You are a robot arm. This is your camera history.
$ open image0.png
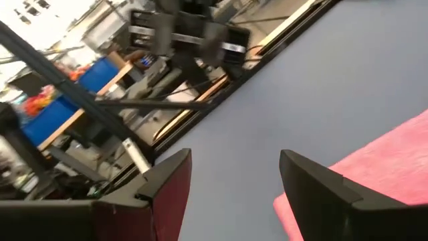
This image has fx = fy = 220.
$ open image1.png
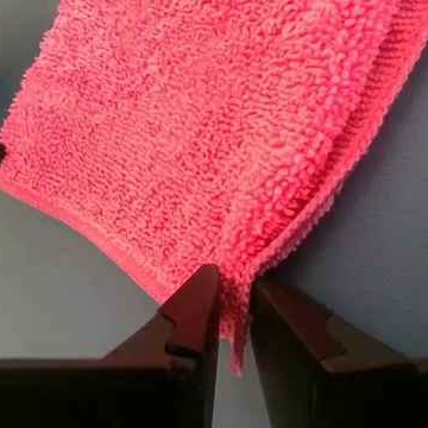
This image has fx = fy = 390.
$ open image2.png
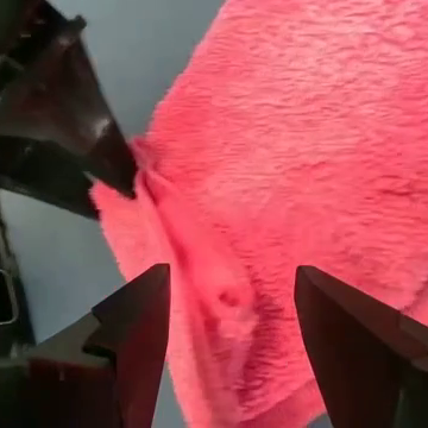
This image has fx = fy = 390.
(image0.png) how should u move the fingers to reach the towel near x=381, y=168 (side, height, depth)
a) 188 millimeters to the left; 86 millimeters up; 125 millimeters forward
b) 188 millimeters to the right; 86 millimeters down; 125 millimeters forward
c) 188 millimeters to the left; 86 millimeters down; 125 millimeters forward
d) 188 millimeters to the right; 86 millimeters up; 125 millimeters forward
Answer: b) 188 millimeters to the right; 86 millimeters down; 125 millimeters forward
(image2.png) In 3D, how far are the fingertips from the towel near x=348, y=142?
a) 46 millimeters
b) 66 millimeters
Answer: b) 66 millimeters
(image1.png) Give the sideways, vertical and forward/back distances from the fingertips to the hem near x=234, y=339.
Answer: 1 millimeter to the right; 13 millimeters down; 8 millimeters back
